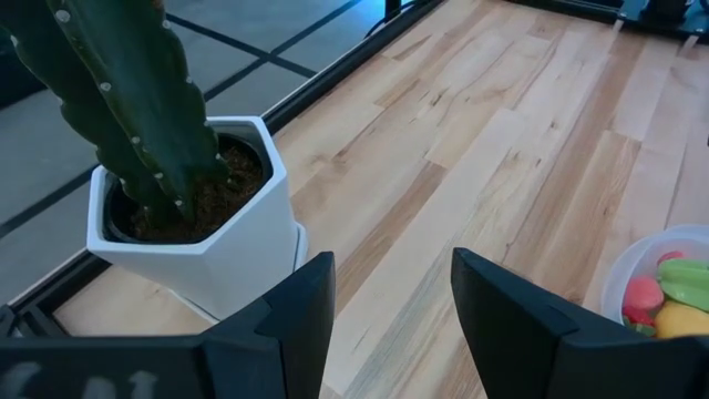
Input: how far the yellow pear-shaped toy fruit from gripper fingers
(Unit: cm) Round it. Digits only.
Output: 31
Input: how far the white hexagonal pot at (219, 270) from gripper fingers
(Unit: cm) Round it. Digits only.
Output: 16
Input: how far the ribbed green cactus at (126, 90) from gripper fingers
(Unit: cm) Round it. Digits only.
Output: 15
